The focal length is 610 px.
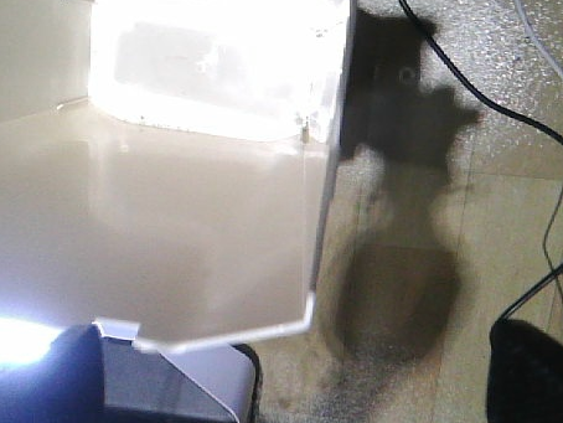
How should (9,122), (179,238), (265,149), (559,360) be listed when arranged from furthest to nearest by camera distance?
(265,149) → (9,122) → (179,238) → (559,360)

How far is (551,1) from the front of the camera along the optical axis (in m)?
0.687

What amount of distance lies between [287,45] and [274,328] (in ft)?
1.593

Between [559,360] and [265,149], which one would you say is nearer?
[559,360]

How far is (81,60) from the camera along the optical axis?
26.74 inches

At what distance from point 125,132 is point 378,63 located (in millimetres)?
301

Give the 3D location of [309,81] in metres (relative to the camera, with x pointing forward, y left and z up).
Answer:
(0.700, -0.032, 0.149)

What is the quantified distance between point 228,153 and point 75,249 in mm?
292

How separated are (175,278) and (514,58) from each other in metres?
0.535

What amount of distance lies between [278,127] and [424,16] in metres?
0.209

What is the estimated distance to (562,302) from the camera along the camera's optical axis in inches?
31.02

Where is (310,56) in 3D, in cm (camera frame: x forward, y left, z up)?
(69.3, -3.4, 17.5)

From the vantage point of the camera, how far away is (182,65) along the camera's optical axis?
71.2 cm

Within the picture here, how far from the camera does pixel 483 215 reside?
75.6cm

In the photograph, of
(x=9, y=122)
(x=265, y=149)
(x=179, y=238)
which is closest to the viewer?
(x=179, y=238)

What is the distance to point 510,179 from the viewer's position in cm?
74.3

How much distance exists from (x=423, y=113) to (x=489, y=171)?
10.8cm

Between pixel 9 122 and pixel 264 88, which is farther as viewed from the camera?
pixel 264 88

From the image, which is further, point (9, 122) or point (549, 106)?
point (549, 106)

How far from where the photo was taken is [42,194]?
0.428m

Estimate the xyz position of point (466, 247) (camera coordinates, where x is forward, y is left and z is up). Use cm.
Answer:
(77.0, -23.5, -4.6)

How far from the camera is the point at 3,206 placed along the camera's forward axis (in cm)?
39.2

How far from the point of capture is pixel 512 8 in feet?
2.265
